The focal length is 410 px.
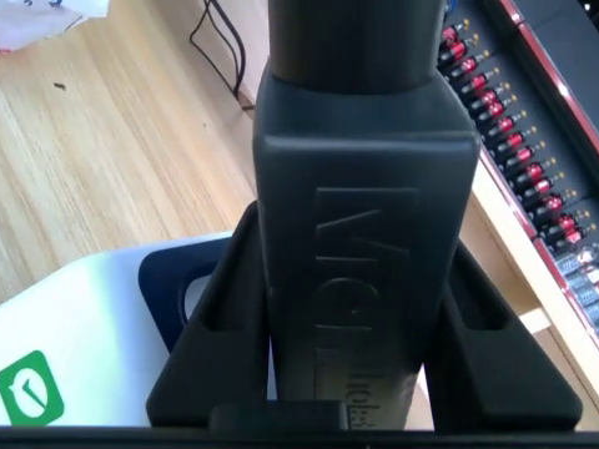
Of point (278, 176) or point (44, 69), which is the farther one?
point (44, 69)

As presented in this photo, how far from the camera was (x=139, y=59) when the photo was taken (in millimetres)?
315

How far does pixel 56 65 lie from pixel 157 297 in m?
0.182

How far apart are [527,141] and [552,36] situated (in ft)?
1.565

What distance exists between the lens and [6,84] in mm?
192

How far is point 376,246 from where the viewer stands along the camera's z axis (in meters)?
0.067

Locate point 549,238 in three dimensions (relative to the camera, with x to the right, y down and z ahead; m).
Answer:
(1.044, 0.061, 1.678)

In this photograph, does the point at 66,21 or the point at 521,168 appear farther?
the point at 521,168

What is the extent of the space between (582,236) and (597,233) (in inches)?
4.68

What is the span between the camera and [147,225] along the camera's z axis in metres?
0.224

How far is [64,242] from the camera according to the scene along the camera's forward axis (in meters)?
0.172

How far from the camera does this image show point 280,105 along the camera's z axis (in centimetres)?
6.5

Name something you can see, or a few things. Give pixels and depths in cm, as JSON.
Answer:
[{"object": "box", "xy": [50, 356], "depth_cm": 10.5}]

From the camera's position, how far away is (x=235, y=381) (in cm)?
6.9

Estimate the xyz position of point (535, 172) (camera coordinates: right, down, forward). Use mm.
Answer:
(970, -211, 1653)

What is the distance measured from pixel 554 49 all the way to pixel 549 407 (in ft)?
6.968

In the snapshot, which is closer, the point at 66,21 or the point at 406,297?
the point at 406,297

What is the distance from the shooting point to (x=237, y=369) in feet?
0.232
